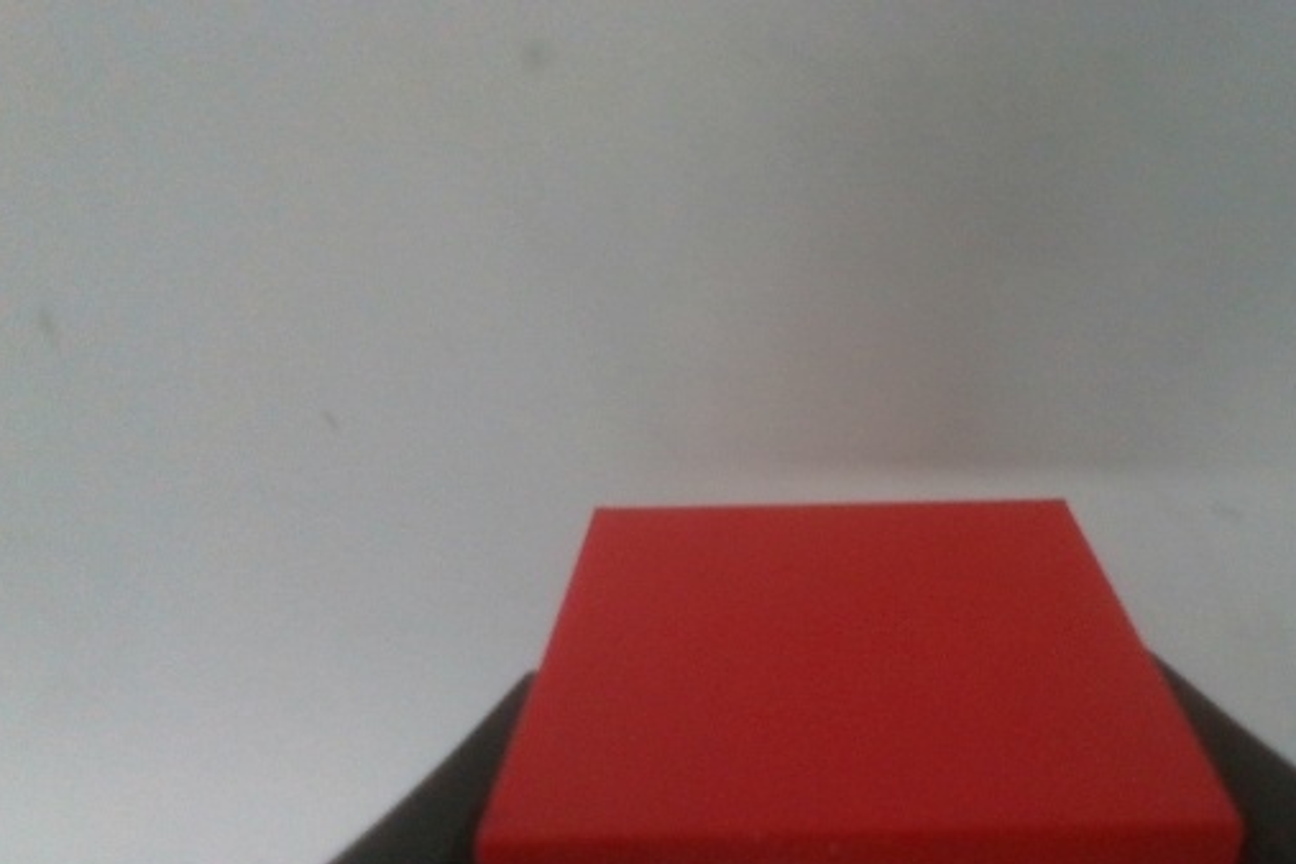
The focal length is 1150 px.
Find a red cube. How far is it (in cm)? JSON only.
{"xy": [852, 729], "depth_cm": 8.3}
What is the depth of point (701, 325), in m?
0.14
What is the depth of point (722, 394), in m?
0.15
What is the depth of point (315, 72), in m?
0.13
